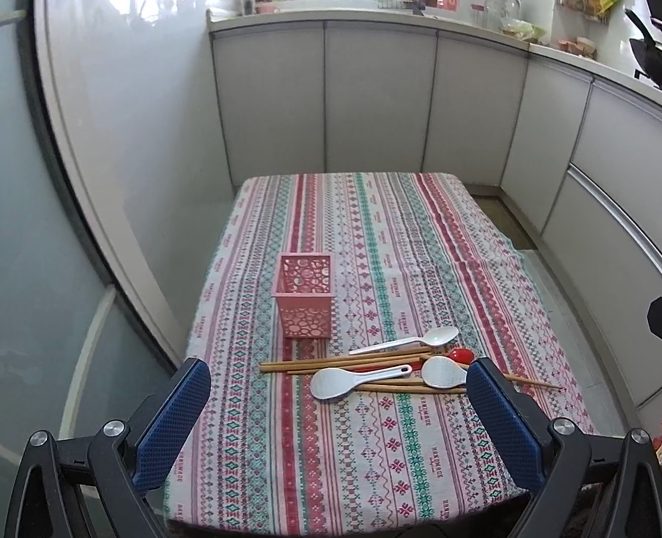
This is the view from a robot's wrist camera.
far object point (x=167, y=428) vs point (x=356, y=533) ... Point (x=356, y=533).
depth to point (x=395, y=312) ... 48.2 centimeters.
distant one of point (x=206, y=41), point (x=473, y=144) ... Point (x=473, y=144).
point (x=473, y=144)–point (x=583, y=210) distance ... 56.5 centimeters.
sensor-to-point (x=417, y=168) distance ... 124.5 centimeters.
point (x=583, y=210) z-depth ... 75.8 centimeters.
